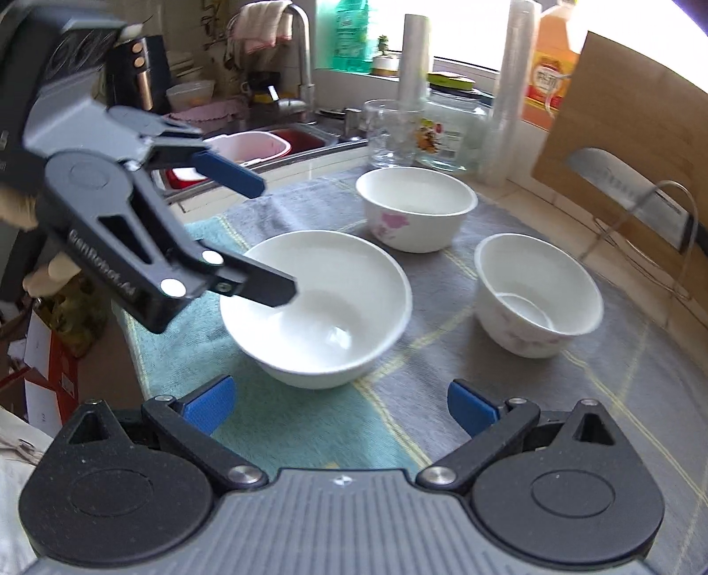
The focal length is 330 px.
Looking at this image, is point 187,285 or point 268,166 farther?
point 268,166

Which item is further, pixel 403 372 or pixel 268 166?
pixel 268 166

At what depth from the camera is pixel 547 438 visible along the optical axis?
0.075 m

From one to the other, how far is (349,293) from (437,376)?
8.4cm

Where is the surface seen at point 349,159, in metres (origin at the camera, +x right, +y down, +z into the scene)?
(0.011, -0.225, 0.479)

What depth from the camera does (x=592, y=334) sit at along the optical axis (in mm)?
238

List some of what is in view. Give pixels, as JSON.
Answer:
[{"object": "pink-flowered bowl", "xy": [416, 208]}]

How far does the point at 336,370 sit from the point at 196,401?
0.239ft

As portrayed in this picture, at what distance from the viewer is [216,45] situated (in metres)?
0.906

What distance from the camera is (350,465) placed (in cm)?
17.0

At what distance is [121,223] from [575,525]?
146mm

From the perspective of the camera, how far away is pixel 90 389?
102.3 centimetres

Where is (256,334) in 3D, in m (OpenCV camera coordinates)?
(-0.054, 0.019, 0.203)

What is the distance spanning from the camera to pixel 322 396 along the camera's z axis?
20.1 cm

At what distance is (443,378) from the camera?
211 millimetres

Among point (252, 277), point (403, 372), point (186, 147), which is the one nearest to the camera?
point (252, 277)

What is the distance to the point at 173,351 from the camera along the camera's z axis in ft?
0.714
